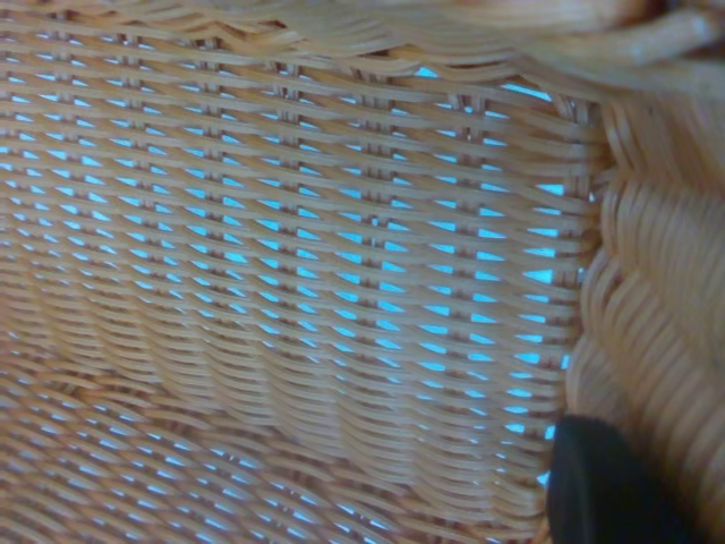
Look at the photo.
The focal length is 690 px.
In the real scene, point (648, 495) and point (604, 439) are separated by 17mm, point to point.
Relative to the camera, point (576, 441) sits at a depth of 112mm.
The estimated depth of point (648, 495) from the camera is 94mm.
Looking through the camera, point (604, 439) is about 111mm away.
